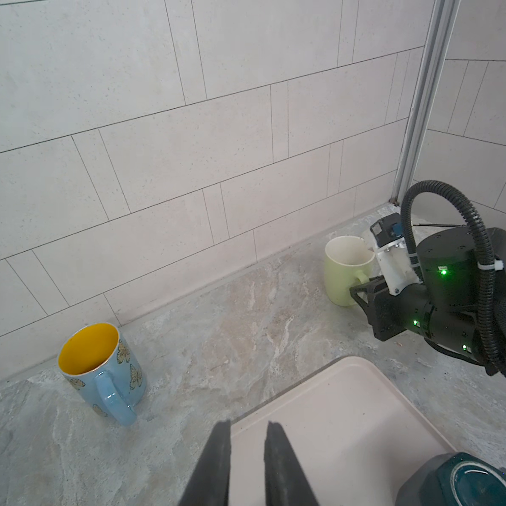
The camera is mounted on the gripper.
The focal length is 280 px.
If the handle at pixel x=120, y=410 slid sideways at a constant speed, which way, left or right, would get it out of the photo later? right
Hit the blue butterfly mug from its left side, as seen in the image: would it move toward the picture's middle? yes
